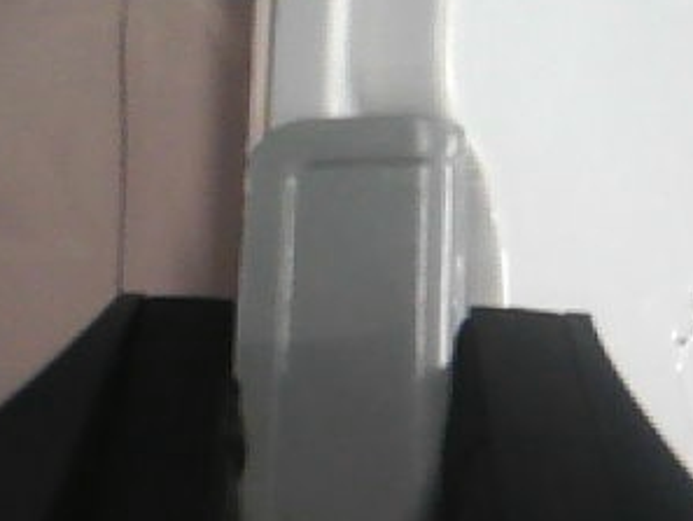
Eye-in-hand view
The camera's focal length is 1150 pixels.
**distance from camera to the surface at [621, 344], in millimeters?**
168 millimeters.

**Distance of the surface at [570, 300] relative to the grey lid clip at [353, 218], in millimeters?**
57 millimeters.

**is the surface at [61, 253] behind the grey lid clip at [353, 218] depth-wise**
Yes.

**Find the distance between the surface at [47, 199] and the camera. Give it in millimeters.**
140 millimeters.

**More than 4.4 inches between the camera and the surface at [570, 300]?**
Yes.

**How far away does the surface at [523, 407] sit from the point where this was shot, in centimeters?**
9.4 centimeters.

